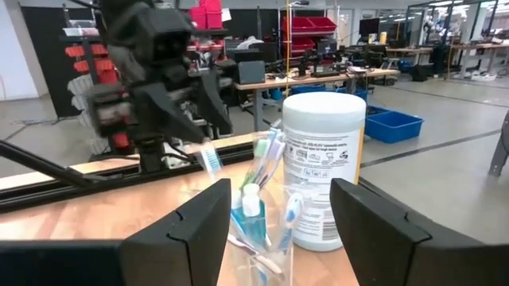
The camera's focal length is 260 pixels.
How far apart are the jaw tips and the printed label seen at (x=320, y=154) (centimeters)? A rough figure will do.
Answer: 21 cm.
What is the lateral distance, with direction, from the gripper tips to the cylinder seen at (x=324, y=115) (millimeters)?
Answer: Just about 67 mm to the right.
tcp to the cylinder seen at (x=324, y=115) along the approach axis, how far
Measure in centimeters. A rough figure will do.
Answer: That'd be 19 cm.
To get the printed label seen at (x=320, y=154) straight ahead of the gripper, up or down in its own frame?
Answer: Go down.
